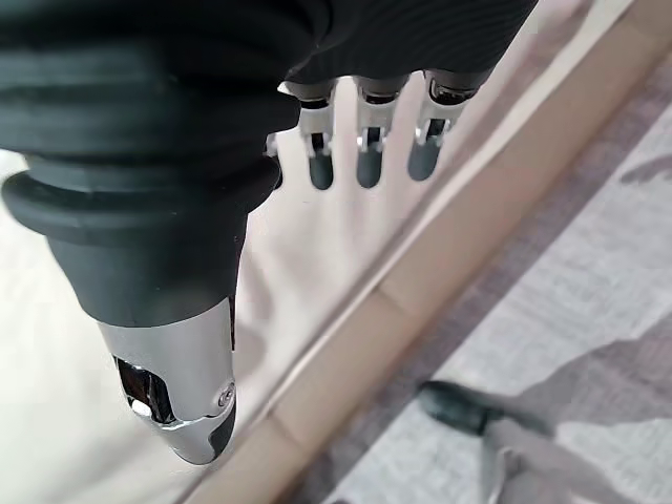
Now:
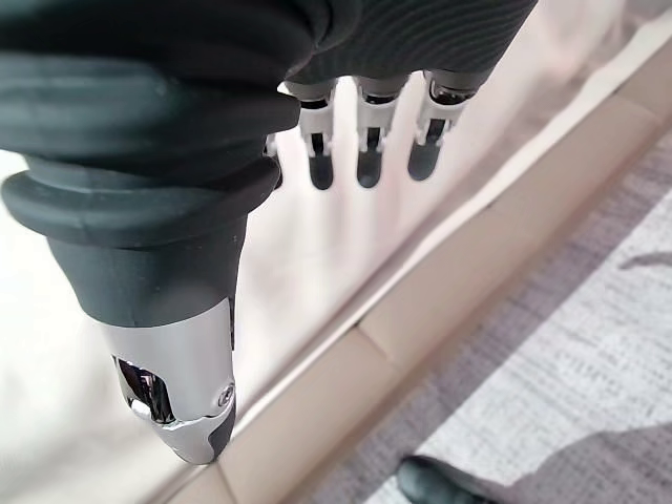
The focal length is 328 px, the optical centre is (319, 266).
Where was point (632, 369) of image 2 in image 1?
[623, 287]
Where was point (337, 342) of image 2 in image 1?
[362, 304]
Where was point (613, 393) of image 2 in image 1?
[605, 310]
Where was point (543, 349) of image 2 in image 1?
[542, 277]
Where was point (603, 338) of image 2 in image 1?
[597, 263]
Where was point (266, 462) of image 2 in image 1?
[313, 408]
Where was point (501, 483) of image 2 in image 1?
[506, 395]
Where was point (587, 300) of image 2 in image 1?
[582, 229]
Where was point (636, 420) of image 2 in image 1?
[623, 332]
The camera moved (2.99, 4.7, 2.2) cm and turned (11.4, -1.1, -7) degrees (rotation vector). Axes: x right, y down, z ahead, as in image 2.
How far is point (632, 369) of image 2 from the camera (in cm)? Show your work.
Match in image 1: (623, 287)
Lens distortion: small
Without the rotation = (623, 287) rotated by (-11.4, 1.1, 7) degrees = (640, 396)
Disparity in y = 396 - 369 = 27 px
Pixels from centre = 396 - 266 = 130 px
Depth = (focal length · move down - pixels from centre · move ahead) / disparity = (328 · 4.7 - 130 · 2.2) / 27 = (1541.6 - 286) / 27 = 1255.6 / 27 = 46.5 cm
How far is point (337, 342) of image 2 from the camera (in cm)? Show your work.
Match in image 1: (362, 304)
Lens distortion: small
Without the rotation = (362, 304) rotated by (-11.4, 1.1, 7) degrees = (361, 378)
Disparity in y = 378 - 342 = 36 px
Pixels from centre = 378 - 266 = 112 px
Depth = (focal length · move down - pixels from centre · move ahead) / disparity = (328 · 4.7 - 112 · 2.2) / 36 = (1541.6 - 246.4) / 36 = 1295.2 / 36 = 36.0 cm
